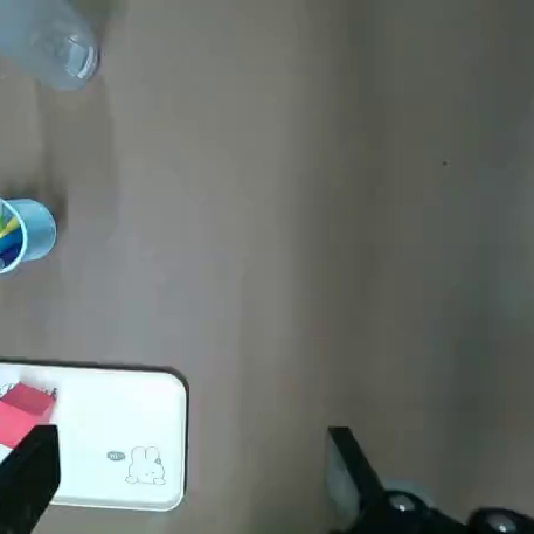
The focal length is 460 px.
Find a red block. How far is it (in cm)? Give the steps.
Pixel: (20, 416)
Opposite edges: (9, 448), (31, 385)
Size in pixels = √((31 − 9)² + (448 − 385)²) = 67 px
Actual size ≈ 8.8 cm
Distance = focal length × actual size ÷ size in pixels = 460 × 8.8 ÷ 67 = 60.4 cm
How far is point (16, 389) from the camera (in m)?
0.641
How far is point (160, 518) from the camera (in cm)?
69.0
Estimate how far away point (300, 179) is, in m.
0.586
